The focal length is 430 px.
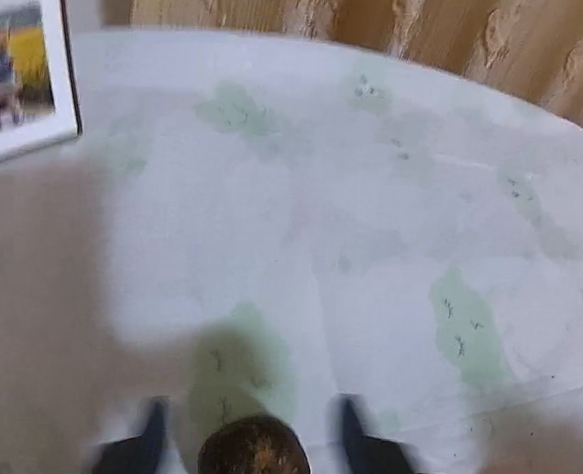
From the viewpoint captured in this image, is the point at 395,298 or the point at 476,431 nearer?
the point at 476,431

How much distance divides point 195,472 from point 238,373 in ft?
0.146

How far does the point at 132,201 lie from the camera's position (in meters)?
0.211

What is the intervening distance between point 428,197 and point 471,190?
0.047m

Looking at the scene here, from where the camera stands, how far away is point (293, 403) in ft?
0.534

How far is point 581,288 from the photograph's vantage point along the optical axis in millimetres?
261

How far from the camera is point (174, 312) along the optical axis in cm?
17.7

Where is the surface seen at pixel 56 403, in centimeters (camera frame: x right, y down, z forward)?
(-9.1, 6.3, 13.8)

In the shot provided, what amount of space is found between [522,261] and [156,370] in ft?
0.774

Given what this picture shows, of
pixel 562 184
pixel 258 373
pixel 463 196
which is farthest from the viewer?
pixel 562 184

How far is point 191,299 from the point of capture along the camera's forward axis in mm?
183

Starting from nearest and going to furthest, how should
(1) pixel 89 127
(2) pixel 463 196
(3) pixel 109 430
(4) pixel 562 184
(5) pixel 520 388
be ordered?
(3) pixel 109 430, (5) pixel 520 388, (1) pixel 89 127, (2) pixel 463 196, (4) pixel 562 184

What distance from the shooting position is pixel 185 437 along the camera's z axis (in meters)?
0.143

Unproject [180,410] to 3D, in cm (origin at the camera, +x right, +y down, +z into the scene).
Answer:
(-4.3, 6.6, 15.0)

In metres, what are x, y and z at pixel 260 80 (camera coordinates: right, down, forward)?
(-0.021, -0.121, 0.310)

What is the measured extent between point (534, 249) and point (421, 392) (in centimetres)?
16.0

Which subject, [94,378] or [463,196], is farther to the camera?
[463,196]

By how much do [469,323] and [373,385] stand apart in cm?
7.2

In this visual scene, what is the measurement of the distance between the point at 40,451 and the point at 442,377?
17.9 centimetres

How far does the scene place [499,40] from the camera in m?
0.525

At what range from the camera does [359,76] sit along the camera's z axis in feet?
1.123

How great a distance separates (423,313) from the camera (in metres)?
0.208

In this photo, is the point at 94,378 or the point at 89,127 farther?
the point at 89,127
